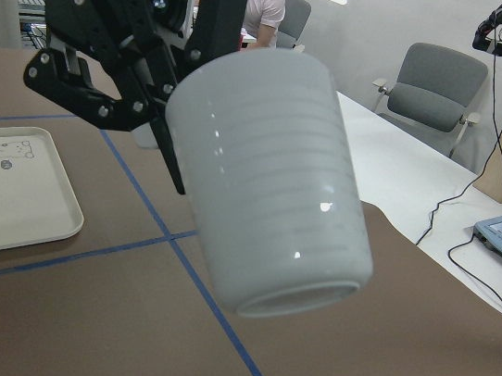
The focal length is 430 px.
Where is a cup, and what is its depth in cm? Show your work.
Location: (254, 118)
Opposite edges: (237, 53), (306, 309)
Apparent size = sqrt((306 - 237)**2 + (309 - 53)**2) = 265 px
Actual size ~ 11.6 cm
Depth = focal length * actual size / apparent size = 430 * 11.6 / 265 = 18.8 cm
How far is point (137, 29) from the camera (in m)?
0.22
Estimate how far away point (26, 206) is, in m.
0.62
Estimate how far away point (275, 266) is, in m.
0.17
